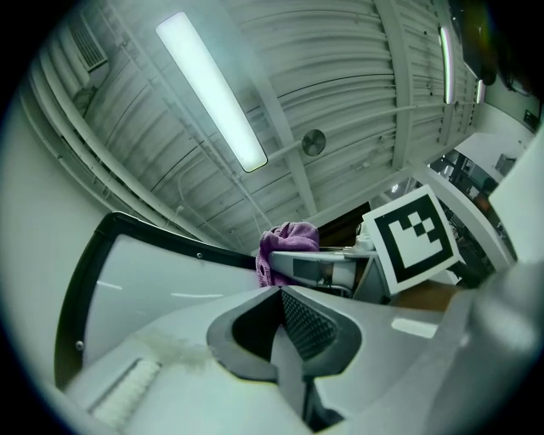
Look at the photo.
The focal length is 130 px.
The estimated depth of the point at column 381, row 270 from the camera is 0.08 metres.
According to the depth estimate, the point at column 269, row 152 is 1.16 metres from the camera.
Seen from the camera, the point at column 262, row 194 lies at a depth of 1.50 metres.
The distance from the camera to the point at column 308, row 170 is 1.41 metres.
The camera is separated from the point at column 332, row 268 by 0.12 metres.
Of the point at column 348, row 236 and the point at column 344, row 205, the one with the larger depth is the point at column 348, row 236.
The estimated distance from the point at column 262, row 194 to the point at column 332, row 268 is 1.45 metres.
